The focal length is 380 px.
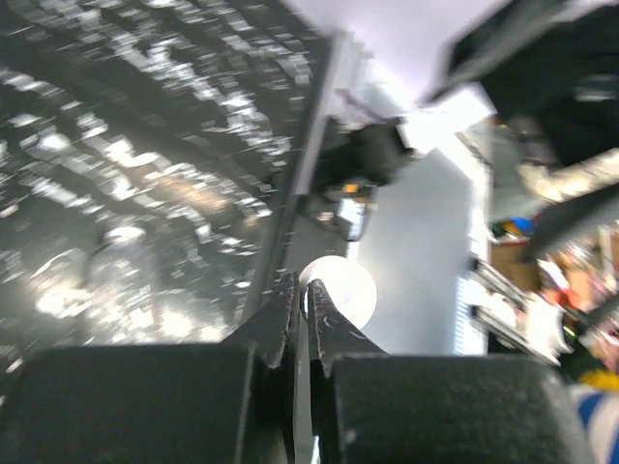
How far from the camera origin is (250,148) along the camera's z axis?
52.7cm

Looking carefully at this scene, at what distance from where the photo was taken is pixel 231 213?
1.601 feet

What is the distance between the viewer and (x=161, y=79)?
18.01 inches

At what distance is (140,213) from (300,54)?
0.391 m

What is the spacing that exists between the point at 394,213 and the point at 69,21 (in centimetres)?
55.6

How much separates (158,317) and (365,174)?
31.9 cm

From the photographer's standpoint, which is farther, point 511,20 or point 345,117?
point 345,117

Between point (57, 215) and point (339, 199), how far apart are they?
389 millimetres

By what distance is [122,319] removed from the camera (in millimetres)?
382

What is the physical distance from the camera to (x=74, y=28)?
40.3 centimetres

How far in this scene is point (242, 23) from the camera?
1.831 feet

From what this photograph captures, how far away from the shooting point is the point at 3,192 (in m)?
0.337

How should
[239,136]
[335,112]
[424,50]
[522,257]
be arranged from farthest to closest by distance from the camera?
[424,50], [335,112], [239,136], [522,257]

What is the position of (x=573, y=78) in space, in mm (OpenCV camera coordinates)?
(143, -86, 204)

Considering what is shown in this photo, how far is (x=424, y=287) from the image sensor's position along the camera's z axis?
2.413 feet

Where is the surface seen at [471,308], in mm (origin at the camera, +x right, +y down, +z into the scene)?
(357, 163, 835)

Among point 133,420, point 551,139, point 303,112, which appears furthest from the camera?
point 303,112

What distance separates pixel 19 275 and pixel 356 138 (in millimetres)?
403

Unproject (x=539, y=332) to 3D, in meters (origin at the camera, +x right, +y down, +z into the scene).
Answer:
(0.572, 0.242, 0.935)

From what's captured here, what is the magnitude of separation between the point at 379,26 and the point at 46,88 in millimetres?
580

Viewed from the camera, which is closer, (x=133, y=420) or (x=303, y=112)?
(x=133, y=420)

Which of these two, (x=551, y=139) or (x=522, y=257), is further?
(x=551, y=139)

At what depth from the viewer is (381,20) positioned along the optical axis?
0.701 meters
